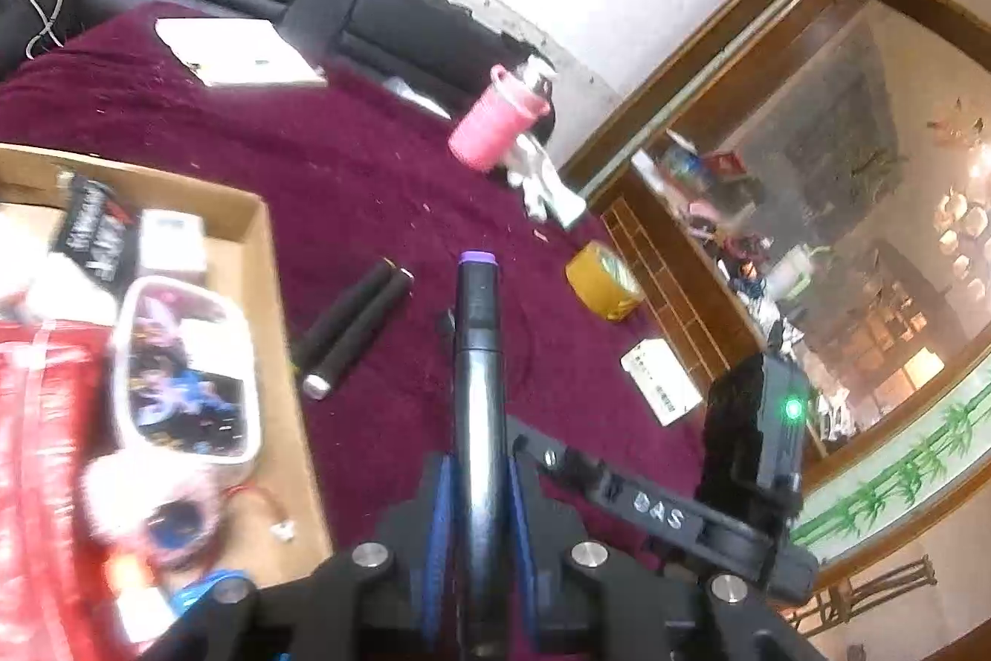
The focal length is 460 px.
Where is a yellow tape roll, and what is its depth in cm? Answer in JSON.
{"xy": [604, 283], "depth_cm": 57.5}
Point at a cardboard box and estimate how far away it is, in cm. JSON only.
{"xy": [261, 261], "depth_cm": 24.0}
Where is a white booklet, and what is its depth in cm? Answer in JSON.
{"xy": [235, 53], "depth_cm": 40.7}
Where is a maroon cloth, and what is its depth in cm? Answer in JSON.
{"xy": [361, 172], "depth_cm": 43.7}
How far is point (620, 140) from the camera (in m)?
1.693
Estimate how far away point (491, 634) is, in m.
0.100
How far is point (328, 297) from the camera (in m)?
0.309
